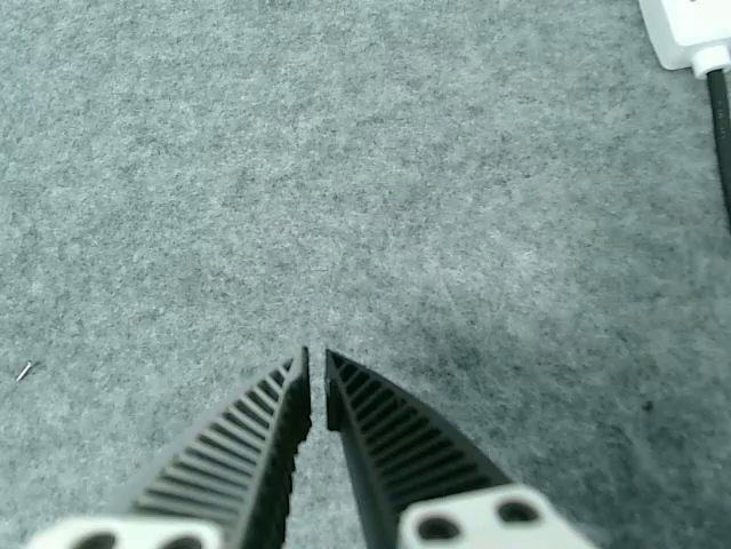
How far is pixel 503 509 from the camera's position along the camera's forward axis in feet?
0.240

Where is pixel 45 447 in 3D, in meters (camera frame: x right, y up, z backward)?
(-0.096, -0.055, -0.162)

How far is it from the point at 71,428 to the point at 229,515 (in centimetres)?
11.3

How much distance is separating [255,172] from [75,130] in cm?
7.4

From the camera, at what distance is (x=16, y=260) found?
181mm

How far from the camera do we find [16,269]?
0.180 m

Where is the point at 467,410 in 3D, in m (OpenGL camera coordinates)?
(0.032, -0.040, -0.147)

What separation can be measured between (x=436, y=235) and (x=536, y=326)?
4.0 centimetres

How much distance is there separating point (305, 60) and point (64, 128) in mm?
93

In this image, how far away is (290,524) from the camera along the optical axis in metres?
0.145

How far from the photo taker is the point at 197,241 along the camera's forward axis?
0.173m

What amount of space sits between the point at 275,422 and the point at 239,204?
94mm

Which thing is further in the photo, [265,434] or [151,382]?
[151,382]

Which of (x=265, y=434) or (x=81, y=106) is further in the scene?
(x=81, y=106)

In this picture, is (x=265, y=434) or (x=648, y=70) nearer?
(x=265, y=434)

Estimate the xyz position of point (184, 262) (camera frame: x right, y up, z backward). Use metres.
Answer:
(-0.056, 0.003, -0.172)

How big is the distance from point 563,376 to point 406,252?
0.057 m

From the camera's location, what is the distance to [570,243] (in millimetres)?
154

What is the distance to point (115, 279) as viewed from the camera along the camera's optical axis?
6.86 inches

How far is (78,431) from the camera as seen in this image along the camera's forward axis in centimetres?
16.2

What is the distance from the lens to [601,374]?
14.5 cm
